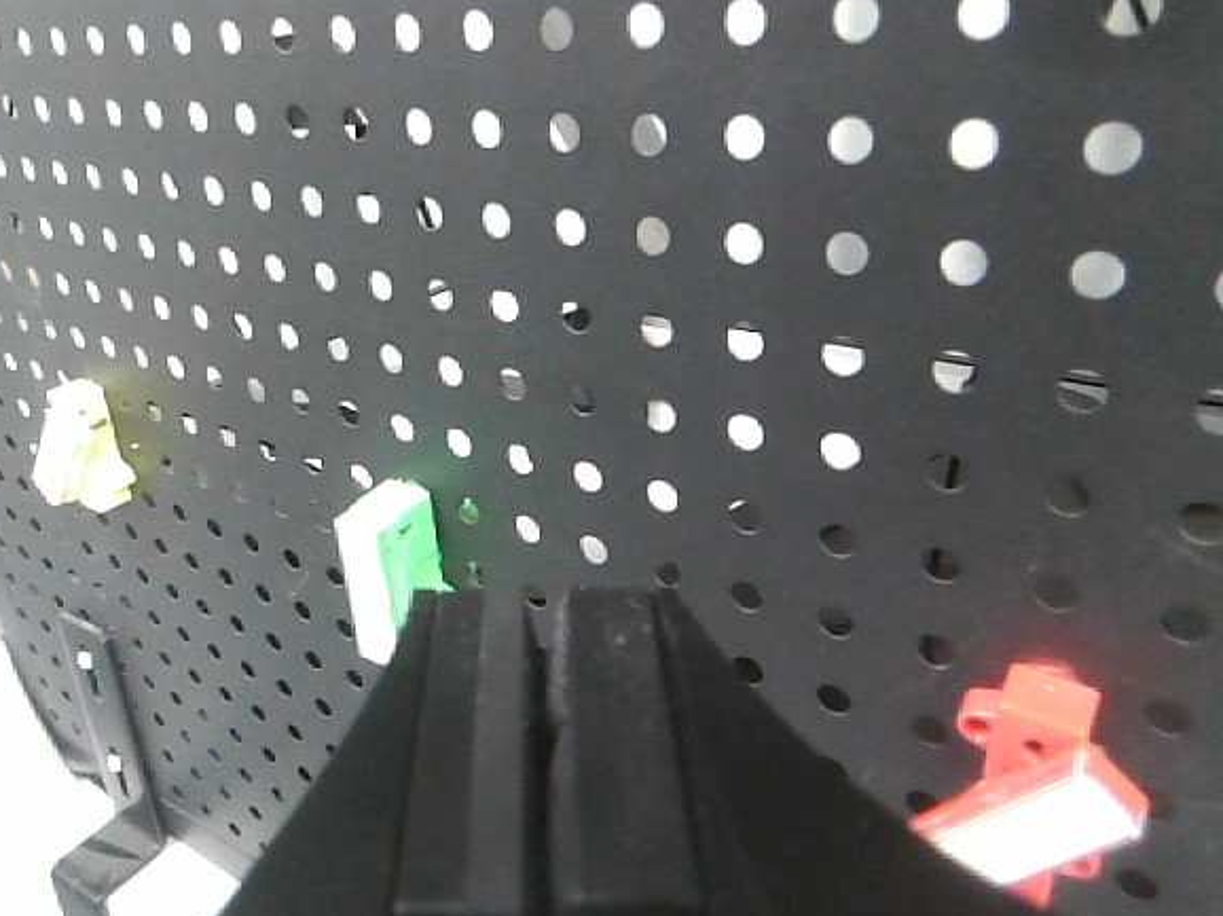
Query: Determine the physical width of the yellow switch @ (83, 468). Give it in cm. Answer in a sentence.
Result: Measured across, the yellow switch @ (83, 468) comes to 2.3 centimetres.
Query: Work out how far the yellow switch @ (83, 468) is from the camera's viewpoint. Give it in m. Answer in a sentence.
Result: From the lens, the yellow switch @ (83, 468) is about 0.285 metres away.
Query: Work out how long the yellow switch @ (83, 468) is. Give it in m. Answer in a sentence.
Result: Tip to tip, the yellow switch @ (83, 468) measures about 0.036 metres.
